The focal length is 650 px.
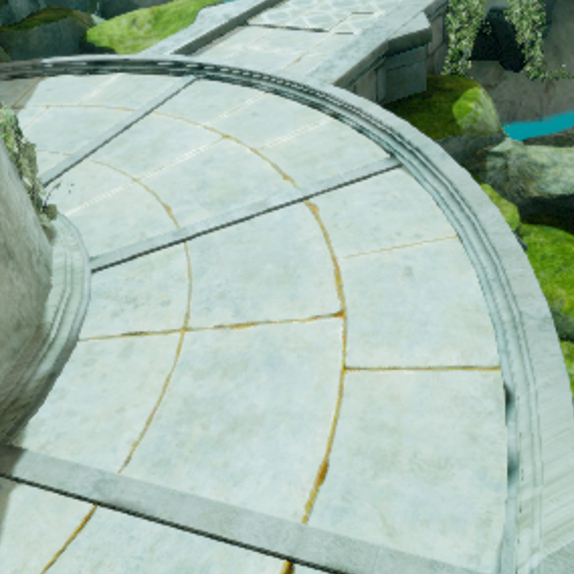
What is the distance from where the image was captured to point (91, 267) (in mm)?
6810

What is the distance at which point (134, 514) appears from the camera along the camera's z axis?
180 inches

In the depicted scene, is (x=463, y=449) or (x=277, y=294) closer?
(x=463, y=449)

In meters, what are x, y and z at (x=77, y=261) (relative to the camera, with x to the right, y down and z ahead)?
(-2.16, -0.30, 6.87)

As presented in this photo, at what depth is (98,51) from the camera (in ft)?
44.8

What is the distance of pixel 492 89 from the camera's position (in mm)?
18427

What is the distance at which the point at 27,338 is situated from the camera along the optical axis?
5.80 metres

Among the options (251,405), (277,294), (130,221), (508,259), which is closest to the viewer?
(251,405)

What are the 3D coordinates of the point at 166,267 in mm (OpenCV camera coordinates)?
(-1211, -226, 6683)

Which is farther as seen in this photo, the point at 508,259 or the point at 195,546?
the point at 508,259

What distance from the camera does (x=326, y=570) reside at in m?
4.07

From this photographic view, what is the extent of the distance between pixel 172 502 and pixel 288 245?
2.93 meters

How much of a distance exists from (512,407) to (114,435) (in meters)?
3.00

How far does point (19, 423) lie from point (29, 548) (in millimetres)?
1110

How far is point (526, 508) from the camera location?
4079mm

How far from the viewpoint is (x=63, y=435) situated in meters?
5.22

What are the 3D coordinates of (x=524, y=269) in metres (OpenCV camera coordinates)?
(2.09, -0.17, 5.57)

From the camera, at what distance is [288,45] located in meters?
11.4

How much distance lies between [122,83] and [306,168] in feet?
15.4

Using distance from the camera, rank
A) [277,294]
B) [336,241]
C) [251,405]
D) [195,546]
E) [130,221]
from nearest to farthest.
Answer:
[195,546], [251,405], [277,294], [336,241], [130,221]

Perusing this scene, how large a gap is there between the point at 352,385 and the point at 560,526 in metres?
1.82

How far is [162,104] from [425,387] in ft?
22.3

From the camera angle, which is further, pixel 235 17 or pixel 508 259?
pixel 235 17
